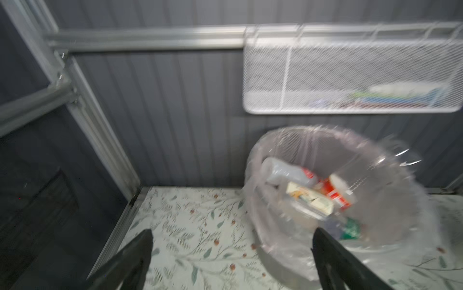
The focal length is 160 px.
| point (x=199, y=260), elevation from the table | 0.0 inches. |
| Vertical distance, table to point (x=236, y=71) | 15.1 inches. |
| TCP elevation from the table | 15.6 inches. |
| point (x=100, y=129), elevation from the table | 9.7 inches. |
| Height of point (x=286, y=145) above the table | 9.5 inches. |
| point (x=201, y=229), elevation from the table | 0.0 inches. |
